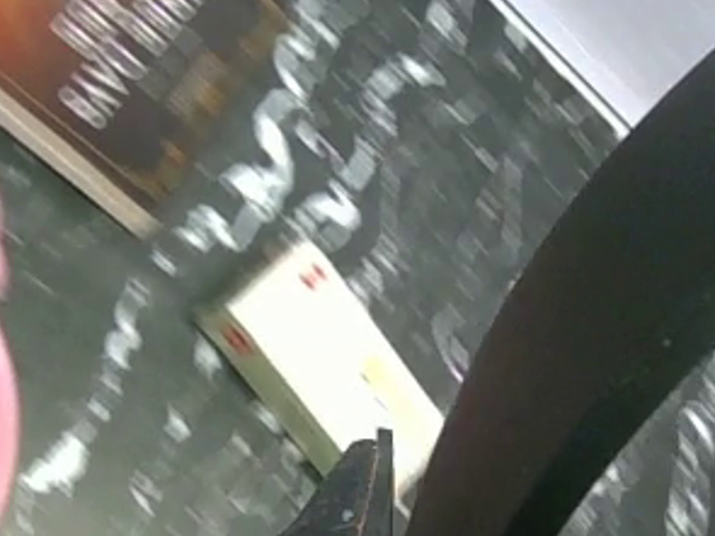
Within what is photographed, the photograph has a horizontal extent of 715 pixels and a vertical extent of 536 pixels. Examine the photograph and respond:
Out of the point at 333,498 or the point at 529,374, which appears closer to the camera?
the point at 529,374

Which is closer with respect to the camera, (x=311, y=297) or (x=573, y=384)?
(x=573, y=384)

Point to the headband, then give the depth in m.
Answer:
(670, 243), 0.068 m

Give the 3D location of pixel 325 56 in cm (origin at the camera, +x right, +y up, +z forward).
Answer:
(-1.5, 10.6, 54.3)

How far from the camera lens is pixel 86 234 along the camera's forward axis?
0.45 m

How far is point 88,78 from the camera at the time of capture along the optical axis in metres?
0.45

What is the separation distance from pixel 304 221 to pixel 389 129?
0.08 metres

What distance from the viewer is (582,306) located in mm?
74

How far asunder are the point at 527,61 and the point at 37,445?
365 millimetres

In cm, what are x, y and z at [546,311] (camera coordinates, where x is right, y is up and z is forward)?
(1.4, -0.3, 7.8)

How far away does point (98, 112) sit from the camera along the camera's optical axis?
17.73 inches

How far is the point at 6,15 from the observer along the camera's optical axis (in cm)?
43.9

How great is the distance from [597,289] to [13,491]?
14.91 inches

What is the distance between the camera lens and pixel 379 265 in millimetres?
533

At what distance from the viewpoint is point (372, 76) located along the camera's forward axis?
0.56 meters

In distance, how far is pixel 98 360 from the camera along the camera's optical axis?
0.44 meters

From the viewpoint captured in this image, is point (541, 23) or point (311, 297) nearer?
point (311, 297)
